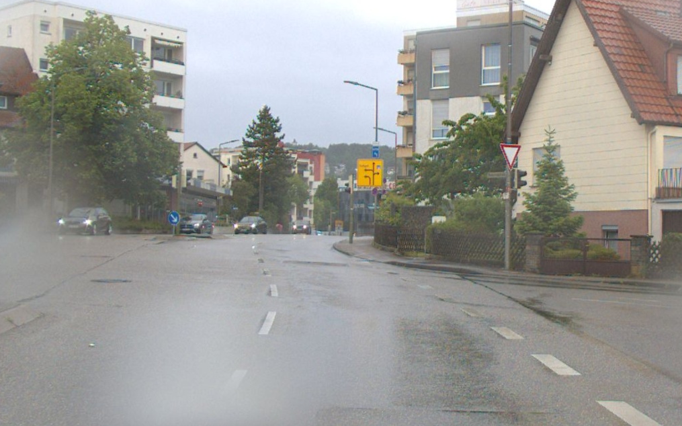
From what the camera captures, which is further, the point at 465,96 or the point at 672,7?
the point at 465,96

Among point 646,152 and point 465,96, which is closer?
point 646,152

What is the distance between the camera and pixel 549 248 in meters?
30.8

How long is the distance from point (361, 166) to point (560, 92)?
27002 millimetres

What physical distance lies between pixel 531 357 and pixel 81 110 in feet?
205

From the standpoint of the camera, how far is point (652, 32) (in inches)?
1327

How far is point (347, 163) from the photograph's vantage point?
62612 mm

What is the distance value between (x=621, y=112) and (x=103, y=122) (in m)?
46.4

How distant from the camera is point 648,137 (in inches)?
1266

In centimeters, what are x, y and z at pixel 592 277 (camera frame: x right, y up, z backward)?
(656, -161, -2783)

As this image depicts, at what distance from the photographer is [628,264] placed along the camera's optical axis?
28670 mm

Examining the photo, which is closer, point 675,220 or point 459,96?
point 675,220

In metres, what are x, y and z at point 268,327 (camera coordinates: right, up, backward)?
(-0.94, -1.44, -14.40)

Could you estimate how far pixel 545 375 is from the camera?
34.9 feet

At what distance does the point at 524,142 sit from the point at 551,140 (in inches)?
241

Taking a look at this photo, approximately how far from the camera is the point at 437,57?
64.7 metres

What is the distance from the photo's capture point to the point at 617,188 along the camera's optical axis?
33453mm

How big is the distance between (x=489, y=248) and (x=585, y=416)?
957 inches

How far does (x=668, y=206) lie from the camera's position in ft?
103

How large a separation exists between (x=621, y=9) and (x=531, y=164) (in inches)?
240

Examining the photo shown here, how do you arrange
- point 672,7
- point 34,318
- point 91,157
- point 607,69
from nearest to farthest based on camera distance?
point 34,318 < point 607,69 < point 672,7 < point 91,157

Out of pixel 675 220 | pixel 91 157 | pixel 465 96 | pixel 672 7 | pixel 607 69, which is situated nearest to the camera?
pixel 675 220

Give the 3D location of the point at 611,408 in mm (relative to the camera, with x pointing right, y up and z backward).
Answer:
(2227, -1532, -8765)
